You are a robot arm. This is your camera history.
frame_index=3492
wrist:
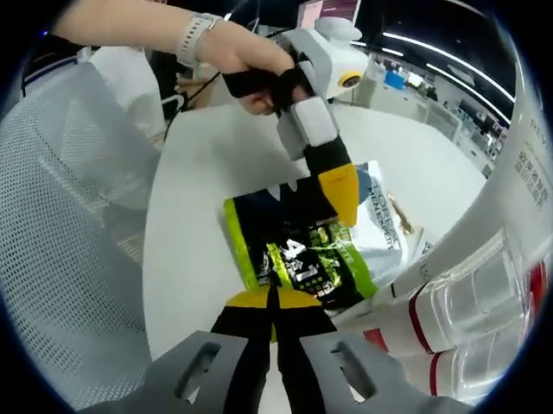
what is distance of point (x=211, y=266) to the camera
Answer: 5.2 inches
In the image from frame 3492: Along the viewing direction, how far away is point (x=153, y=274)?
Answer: 4.7 inches
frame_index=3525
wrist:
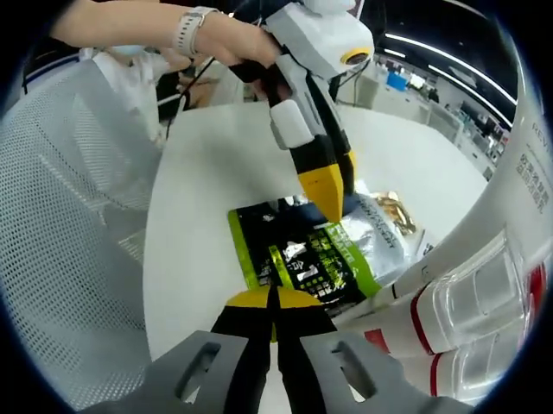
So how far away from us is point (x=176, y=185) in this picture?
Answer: 7.3 inches
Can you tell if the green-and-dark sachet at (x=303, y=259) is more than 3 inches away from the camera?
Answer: Yep
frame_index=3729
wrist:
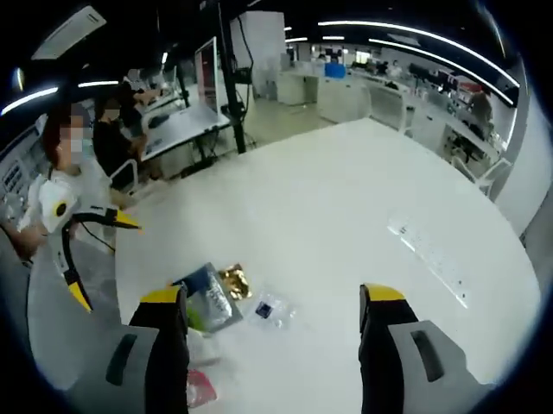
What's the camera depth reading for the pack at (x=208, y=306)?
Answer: 9.8 inches
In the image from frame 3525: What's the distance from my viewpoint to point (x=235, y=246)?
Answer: 5.7 inches
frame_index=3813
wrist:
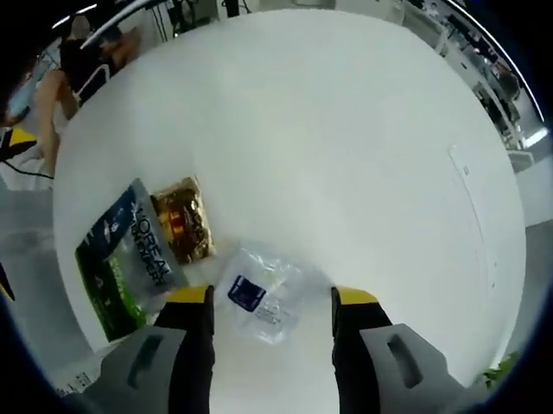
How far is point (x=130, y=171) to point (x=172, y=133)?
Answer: 2.3 inches
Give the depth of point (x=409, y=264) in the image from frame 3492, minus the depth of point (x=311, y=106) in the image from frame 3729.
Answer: -119.6 inches
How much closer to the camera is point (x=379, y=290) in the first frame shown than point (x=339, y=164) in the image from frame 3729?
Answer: 15.2 inches
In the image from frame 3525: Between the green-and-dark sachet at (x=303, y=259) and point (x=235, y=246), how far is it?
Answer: 2.2 inches
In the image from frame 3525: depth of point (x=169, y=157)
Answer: 8.7 inches
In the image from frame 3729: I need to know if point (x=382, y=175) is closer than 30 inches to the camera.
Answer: Yep
